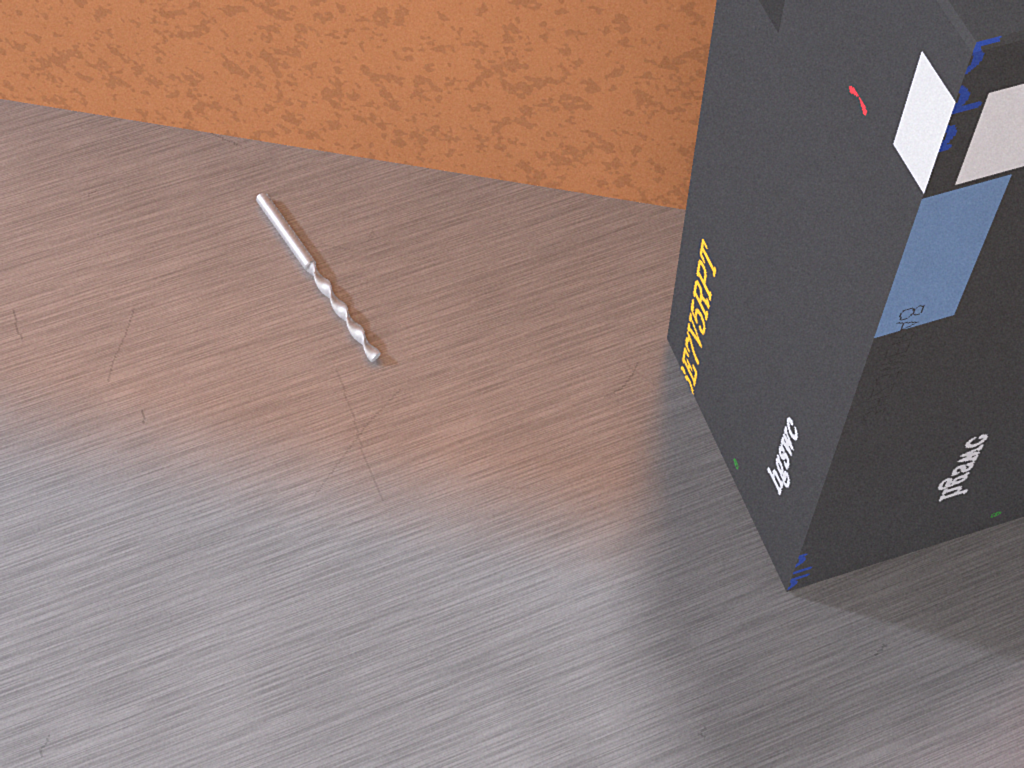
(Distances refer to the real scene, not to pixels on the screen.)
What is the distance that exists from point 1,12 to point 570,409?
0.161m

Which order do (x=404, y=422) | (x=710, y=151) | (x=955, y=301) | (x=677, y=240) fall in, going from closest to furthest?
(x=955, y=301) < (x=710, y=151) < (x=404, y=422) < (x=677, y=240)

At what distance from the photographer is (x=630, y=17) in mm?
323

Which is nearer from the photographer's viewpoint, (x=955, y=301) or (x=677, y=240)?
(x=955, y=301)

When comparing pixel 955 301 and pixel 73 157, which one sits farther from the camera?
pixel 73 157

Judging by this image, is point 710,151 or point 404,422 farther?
point 404,422

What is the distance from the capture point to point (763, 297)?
282 millimetres

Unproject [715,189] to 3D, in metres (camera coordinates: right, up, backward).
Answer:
(0.038, 0.036, -0.291)

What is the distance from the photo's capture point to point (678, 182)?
1.189ft

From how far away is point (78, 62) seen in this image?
37.1 cm

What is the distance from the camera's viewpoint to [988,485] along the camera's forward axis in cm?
30.4

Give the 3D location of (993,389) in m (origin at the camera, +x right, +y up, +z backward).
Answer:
(0.083, -0.001, -0.269)

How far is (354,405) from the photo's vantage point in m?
0.341

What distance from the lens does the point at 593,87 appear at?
342mm

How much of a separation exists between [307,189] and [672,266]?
0.089m

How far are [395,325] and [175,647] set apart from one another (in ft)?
0.287

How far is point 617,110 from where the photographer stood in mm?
347

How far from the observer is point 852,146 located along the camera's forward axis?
22.8 centimetres

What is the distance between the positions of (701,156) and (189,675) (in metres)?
0.141

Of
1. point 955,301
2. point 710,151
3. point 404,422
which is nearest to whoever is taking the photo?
point 955,301

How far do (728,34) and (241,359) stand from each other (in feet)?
0.454

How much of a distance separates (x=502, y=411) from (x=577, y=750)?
0.077m

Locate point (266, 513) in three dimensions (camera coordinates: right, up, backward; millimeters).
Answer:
(-51, -27, -327)
